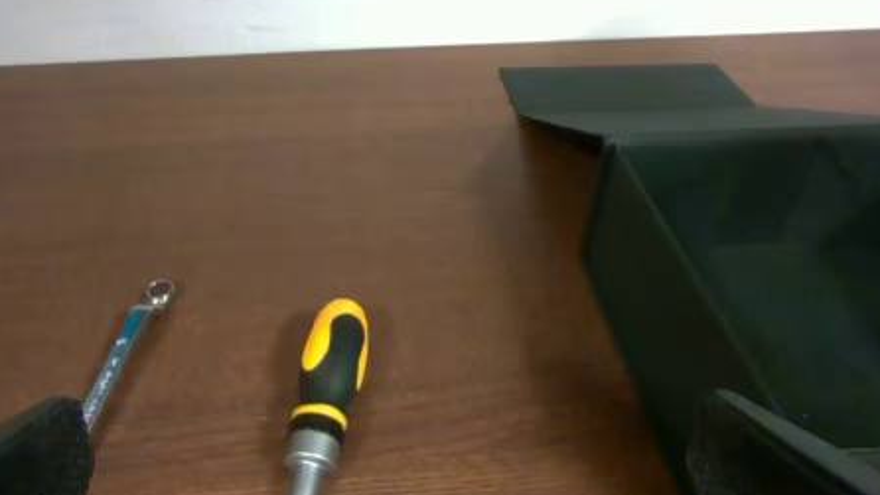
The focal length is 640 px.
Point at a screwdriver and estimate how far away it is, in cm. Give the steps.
Location: (334, 359)
Endpoints: (290, 422), (344, 432)
Span in pixels = sqrt((344 - 290)**2 + (432 - 422)**2) = 55 px
Physical span ~ 2.3 cm
Depth = focal length * physical span / span in pixels = 640 * 2.3 / 55 = 26.8 cm
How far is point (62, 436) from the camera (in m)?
0.088
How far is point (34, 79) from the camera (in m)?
0.556
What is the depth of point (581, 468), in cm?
27.9
